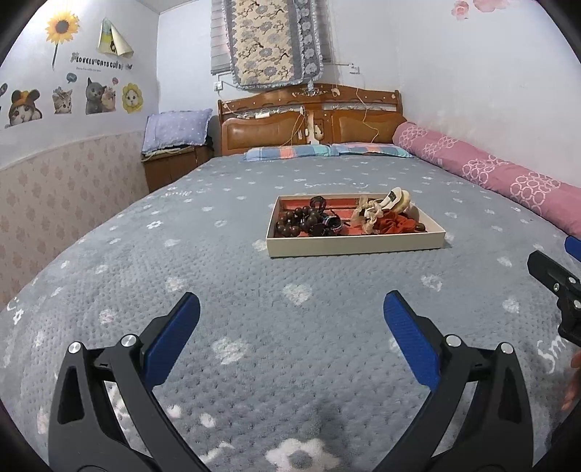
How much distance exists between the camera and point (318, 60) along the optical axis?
5.081 feet

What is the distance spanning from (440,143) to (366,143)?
63.2cm

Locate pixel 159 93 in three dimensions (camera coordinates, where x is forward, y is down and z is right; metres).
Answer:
(1.779, -1.483, -1.410)

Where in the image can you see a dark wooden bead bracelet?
[294,219]

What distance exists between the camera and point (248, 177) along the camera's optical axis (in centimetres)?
102.8

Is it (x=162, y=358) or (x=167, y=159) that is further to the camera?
(x=167, y=159)

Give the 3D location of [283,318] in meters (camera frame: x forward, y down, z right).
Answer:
(0.252, 0.102, -0.008)

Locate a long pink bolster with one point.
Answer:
(490, 170)

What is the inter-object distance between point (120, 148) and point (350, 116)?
2.046 m

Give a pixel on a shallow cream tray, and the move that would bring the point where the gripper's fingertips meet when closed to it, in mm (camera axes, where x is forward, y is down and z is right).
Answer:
[354,245], offset (227, -12, 105)

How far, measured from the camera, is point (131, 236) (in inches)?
18.44

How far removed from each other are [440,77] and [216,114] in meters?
2.016

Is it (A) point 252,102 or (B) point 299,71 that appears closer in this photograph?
(B) point 299,71

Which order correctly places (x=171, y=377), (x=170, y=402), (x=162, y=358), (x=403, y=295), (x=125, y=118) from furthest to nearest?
1. (x=125, y=118)
2. (x=403, y=295)
3. (x=171, y=377)
4. (x=170, y=402)
5. (x=162, y=358)

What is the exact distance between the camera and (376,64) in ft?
5.461

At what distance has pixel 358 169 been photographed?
107.3 centimetres

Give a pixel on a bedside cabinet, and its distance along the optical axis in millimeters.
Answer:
(174, 163), 1717 millimeters

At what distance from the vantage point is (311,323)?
24.1 cm

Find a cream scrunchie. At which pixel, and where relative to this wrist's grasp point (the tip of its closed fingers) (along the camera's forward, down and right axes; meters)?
[369,212], offset (0.276, -0.070, 0.149)

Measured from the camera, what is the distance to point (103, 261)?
35.3 centimetres

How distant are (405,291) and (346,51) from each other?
2.322 metres

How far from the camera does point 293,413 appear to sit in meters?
0.139

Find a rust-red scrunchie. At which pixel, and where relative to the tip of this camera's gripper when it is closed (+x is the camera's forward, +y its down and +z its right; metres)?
[393,223], offset (0.271, -0.049, 0.200)
